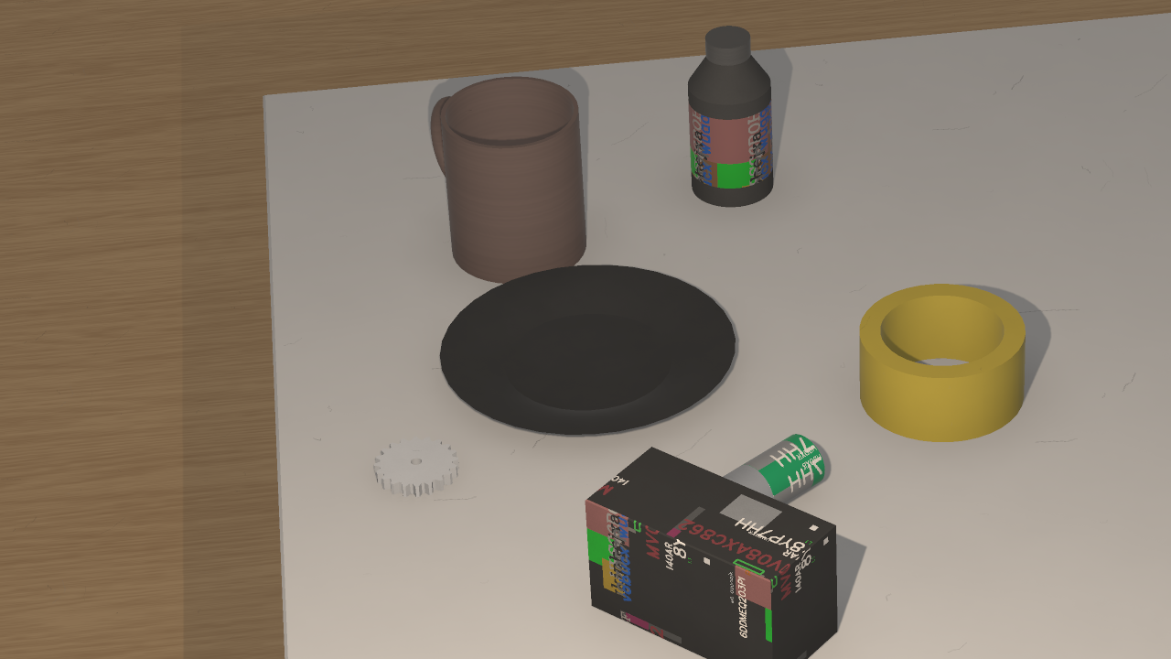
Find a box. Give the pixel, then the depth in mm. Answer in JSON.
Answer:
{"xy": [711, 562], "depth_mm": 2037}

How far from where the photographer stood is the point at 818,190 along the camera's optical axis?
2480mm

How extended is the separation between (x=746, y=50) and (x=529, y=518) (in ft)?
1.304

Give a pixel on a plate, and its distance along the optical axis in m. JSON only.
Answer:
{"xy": [587, 350], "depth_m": 2.333}

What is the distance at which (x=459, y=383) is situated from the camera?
2.291m

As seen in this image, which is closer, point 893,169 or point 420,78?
point 893,169

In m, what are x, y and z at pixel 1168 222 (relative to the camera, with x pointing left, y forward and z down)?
(-0.386, 2.427, -0.070)

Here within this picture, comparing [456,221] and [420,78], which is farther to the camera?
[420,78]

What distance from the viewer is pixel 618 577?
82.54 inches

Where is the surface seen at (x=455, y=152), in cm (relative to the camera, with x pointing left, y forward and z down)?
(8.4, 236.9, -11.4)

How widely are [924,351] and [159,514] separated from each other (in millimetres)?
1405

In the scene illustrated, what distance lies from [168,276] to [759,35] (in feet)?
2.590

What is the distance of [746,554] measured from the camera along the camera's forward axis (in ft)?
6.670

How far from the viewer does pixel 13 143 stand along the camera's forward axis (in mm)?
4139

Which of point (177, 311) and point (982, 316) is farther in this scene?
point (177, 311)

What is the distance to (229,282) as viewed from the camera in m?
3.883

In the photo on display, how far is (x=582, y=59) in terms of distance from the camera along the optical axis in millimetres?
4229

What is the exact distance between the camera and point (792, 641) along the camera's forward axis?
2.055 m

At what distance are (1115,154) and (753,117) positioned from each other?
0.259 meters
